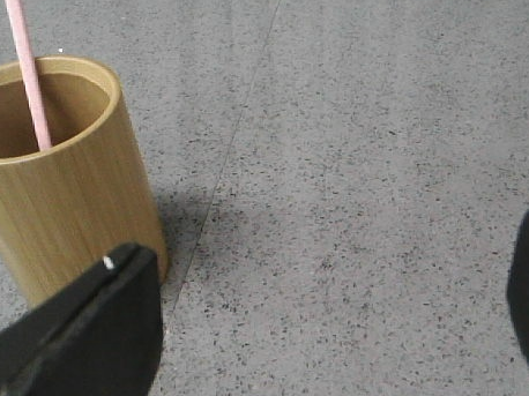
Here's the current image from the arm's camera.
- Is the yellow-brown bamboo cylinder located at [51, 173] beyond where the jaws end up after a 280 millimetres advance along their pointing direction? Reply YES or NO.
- NO
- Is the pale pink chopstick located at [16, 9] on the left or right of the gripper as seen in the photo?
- left
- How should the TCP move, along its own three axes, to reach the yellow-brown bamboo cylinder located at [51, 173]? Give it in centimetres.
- left 11.9 centimetres, down 3.5 centimetres and forward 12.3 centimetres
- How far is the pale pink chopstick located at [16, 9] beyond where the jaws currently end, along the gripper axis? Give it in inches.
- around 7.2 inches
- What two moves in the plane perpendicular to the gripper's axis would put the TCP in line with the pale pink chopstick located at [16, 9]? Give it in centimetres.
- left 15.3 centimetres and up 2.5 centimetres
